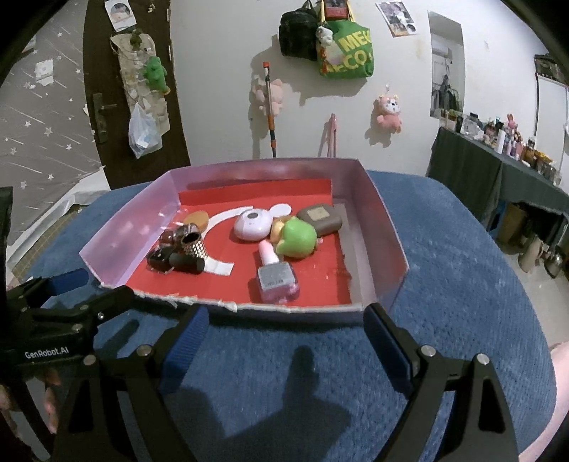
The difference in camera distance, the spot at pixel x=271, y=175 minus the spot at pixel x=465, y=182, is -566 millimeters.
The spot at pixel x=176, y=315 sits 185 millimeters from the camera.
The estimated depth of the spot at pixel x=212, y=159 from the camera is 1473 millimeters.
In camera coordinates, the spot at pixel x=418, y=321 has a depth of 160 millimeters.
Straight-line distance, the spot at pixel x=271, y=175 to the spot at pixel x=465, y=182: 1217 millimeters.
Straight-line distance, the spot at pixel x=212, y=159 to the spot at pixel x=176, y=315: 1540 millimeters.
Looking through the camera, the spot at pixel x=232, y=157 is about 1452 millimeters away.
